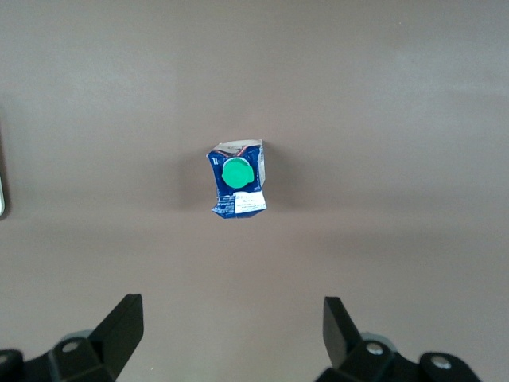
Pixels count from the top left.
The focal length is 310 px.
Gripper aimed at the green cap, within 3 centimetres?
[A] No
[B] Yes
[A]

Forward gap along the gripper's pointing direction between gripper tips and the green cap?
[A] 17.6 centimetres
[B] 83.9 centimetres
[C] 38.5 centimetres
[A]

